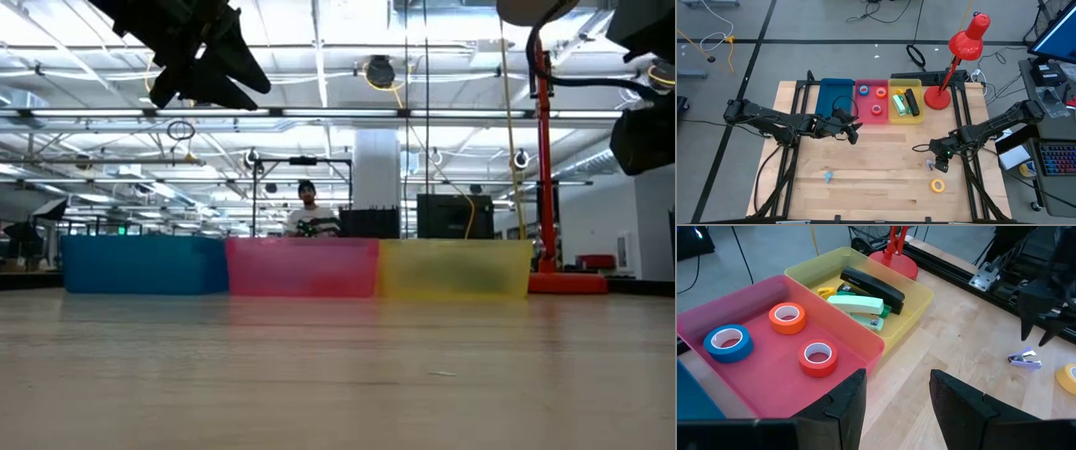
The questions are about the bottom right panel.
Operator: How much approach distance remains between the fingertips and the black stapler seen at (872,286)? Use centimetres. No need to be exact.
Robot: About 35 cm.
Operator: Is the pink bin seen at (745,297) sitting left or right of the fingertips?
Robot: Left.
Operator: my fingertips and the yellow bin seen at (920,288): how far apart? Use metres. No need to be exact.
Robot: About 0.36 m.
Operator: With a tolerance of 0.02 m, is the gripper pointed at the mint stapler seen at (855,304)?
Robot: No.
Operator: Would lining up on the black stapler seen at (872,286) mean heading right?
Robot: No.
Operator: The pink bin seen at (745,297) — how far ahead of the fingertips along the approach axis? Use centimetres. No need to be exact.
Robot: About 26 cm.
